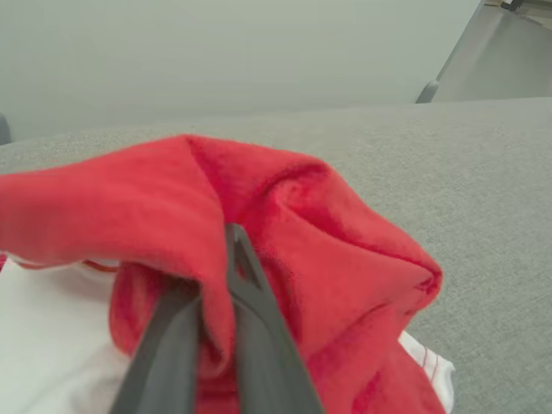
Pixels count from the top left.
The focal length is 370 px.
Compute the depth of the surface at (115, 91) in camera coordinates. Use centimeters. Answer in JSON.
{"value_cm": 53.8}
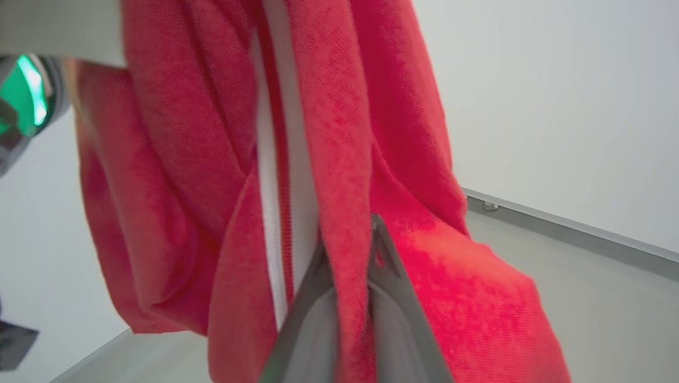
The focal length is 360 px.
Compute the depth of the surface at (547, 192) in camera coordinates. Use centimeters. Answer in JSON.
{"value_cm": 73.5}
